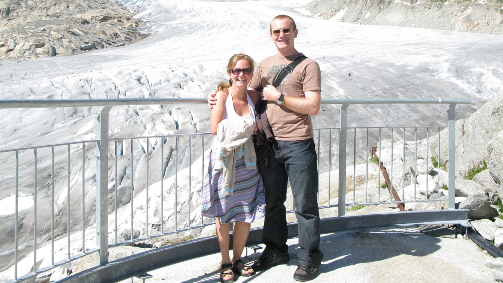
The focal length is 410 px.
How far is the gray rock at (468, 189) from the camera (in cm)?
475.8
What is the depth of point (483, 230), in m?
3.891
